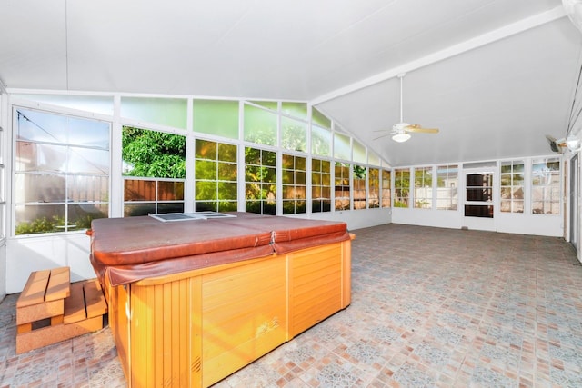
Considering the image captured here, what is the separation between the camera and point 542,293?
3.32 meters

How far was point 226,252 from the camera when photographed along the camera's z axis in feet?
5.93

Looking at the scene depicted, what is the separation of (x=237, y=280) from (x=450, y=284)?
326 centimetres

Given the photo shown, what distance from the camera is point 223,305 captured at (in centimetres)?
178

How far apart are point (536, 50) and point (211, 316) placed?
6076 millimetres

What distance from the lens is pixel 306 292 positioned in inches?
93.6

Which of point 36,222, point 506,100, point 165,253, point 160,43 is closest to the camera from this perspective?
point 165,253

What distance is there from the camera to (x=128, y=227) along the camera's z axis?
8.17 feet

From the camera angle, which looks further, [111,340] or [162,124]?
[162,124]

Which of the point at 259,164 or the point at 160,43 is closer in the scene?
the point at 160,43

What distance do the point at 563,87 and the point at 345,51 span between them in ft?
14.4

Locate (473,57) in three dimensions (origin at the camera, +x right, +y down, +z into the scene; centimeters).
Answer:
(324, -242, 452)

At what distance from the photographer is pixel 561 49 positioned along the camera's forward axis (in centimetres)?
406

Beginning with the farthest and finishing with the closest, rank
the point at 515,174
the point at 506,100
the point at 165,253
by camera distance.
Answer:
1. the point at 515,174
2. the point at 506,100
3. the point at 165,253

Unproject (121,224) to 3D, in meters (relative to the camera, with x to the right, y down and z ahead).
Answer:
(-1.81, 0.33, 2.71)

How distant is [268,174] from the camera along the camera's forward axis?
623cm

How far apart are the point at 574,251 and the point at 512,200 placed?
120 inches

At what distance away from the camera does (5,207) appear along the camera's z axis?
10.8 feet

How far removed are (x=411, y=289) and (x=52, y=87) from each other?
5569 millimetres

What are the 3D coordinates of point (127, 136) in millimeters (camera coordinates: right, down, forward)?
(-2664, -935, 4156)

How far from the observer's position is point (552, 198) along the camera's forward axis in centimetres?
769

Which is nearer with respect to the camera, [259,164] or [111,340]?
[111,340]

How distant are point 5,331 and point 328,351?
3.01 metres
